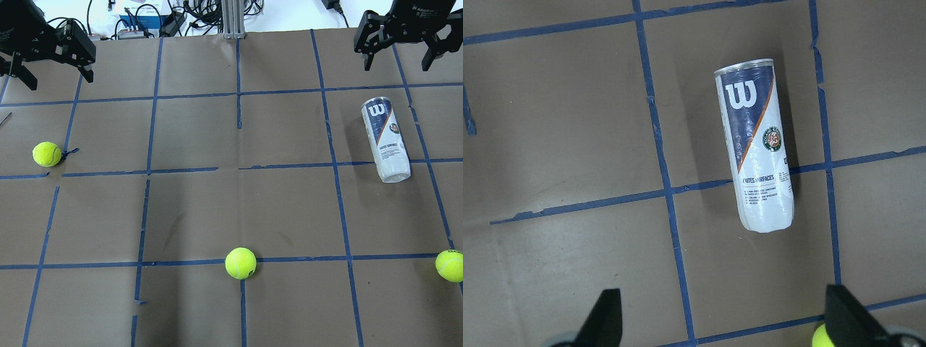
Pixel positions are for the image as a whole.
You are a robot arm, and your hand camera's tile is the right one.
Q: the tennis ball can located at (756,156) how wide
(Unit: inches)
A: 2.8 in
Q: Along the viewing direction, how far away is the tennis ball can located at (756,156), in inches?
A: 16.1 in
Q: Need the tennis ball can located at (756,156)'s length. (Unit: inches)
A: 8.4 in
